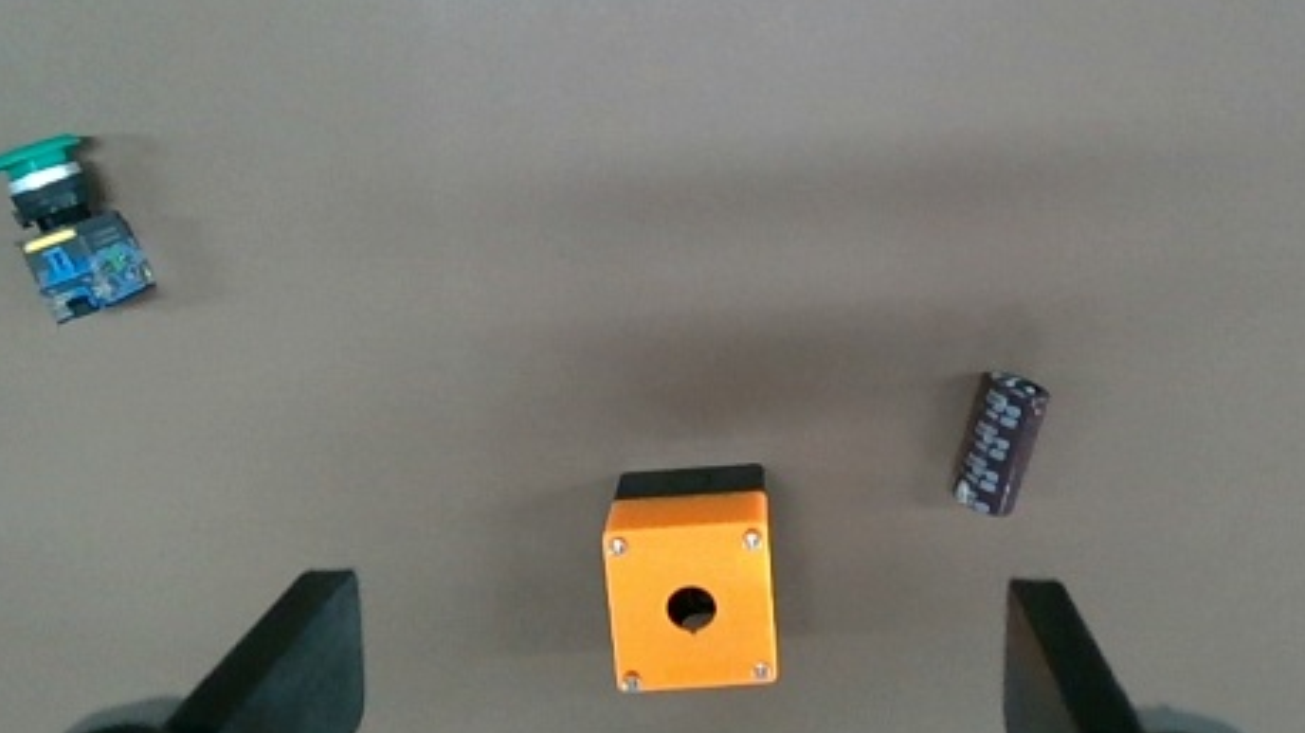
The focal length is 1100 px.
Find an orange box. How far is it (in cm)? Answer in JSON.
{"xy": [689, 581], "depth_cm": 48.0}
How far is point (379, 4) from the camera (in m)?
0.491
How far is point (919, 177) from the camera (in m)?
0.512
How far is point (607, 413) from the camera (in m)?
0.531
